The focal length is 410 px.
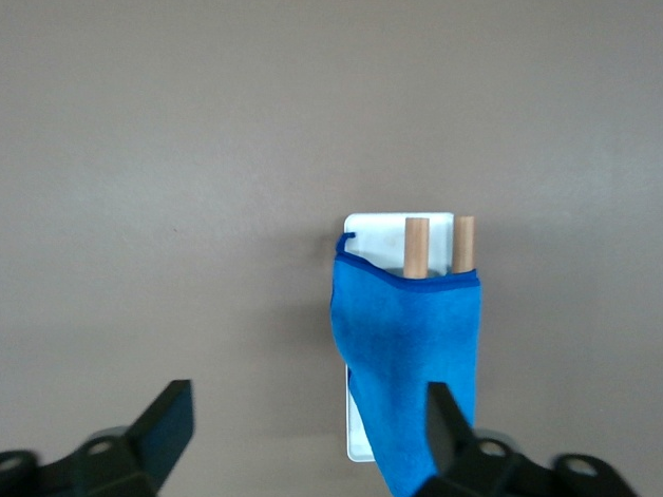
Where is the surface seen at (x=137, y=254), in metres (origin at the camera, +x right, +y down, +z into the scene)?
(-0.178, 0.006, 0.376)

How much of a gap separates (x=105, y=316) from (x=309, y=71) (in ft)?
0.967

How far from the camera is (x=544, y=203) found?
391 millimetres

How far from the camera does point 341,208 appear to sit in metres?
0.383

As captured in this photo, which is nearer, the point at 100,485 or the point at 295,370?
the point at 100,485

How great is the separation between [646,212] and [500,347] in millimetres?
196

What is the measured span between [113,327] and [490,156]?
1.274 ft

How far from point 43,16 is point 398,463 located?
0.473m

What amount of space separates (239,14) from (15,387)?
1.313ft

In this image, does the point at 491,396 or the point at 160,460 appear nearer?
the point at 160,460

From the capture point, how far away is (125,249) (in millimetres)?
376

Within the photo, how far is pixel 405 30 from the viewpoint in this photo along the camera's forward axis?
1.241 feet

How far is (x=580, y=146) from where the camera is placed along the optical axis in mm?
390

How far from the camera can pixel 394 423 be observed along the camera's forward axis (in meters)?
0.283

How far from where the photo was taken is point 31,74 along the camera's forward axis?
365 mm

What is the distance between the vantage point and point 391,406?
0.932 feet

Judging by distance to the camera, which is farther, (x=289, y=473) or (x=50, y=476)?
(x=289, y=473)

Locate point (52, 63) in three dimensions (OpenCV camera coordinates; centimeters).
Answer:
(-24.9, -16.5, 36.6)

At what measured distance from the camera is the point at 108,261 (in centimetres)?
37.5

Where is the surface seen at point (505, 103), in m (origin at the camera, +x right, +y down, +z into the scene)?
(0.164, -0.137, 0.385)

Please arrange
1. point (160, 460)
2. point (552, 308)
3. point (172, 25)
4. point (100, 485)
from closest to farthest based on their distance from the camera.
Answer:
1. point (100, 485)
2. point (160, 460)
3. point (172, 25)
4. point (552, 308)

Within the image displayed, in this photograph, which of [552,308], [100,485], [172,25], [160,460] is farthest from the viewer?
[552,308]

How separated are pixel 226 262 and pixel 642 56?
44.1 cm
